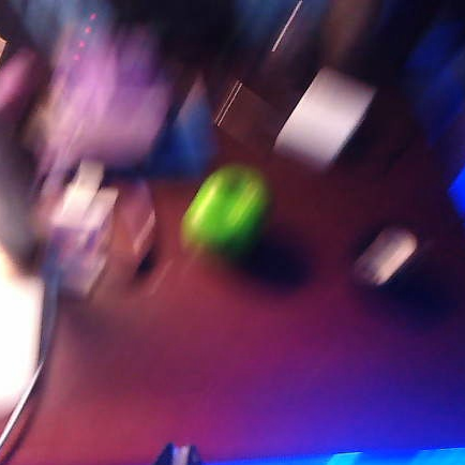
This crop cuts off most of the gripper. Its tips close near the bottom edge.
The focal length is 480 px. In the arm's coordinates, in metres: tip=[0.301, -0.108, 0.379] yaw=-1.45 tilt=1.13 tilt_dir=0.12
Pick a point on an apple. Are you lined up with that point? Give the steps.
Apple: pixel (227, 209)
Going straight down, the gripper lands: below the image
Gap right in the image ~ 0.008 m
Gap up in the image ~ 0.291 m
Image right, in the arm's axes = (cos(yaw), sin(yaw)) = (cos(-1.45), sin(-1.45)) = (0.121, -0.993)
Image up, in the arm's axes = (-sin(yaw), cos(yaw)) = (0.993, 0.121)
Move = gap right * image right + gap up * image up = 0.008 * (0.121, -0.993) + 0.291 * (0.993, 0.121) = (0.290, 0.027) m
New position = tip + move = (0.301, -0.108) + (0.290, 0.027) = (0.591, -0.081) m
Distance to move = sqrt(0.290**2 + 0.027**2) = 0.291 m
Lined up (within 0.02 m)? 0.291 >= 0.02, so no
